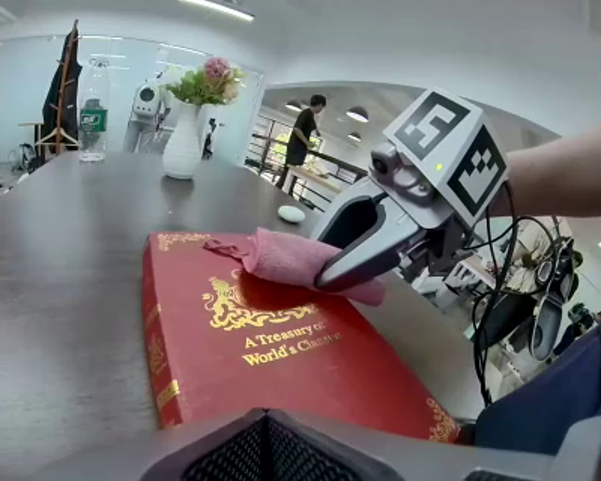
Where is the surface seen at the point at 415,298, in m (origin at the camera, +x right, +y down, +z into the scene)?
(0.236, 0.108, 0.434)

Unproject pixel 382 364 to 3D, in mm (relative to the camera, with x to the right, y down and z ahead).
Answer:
(66, 91, 153)

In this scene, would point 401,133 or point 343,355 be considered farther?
point 401,133

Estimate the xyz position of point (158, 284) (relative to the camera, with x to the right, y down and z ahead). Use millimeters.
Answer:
(-104, 29, 144)

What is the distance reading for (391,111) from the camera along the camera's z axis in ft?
15.007

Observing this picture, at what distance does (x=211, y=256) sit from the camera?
0.203 meters

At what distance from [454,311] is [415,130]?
11.687 ft

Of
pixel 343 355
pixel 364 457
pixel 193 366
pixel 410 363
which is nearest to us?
pixel 364 457

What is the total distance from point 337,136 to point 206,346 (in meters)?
5.864

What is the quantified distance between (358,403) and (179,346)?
0.116 meters

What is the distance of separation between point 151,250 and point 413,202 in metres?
0.229

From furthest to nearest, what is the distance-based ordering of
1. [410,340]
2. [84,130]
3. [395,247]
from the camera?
[84,130] > [410,340] > [395,247]

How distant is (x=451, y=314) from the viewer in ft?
9.020

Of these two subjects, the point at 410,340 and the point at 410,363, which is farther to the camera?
the point at 410,340

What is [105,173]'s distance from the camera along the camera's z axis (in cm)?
48.0

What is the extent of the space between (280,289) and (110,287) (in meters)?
0.169

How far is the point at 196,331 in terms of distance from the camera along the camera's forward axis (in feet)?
0.404

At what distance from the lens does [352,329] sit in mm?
180

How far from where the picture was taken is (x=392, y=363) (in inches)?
6.23

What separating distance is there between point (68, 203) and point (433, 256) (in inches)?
21.47

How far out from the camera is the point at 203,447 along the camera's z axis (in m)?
0.052

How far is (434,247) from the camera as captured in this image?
0.683 feet

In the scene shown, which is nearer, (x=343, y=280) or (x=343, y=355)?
(x=343, y=355)
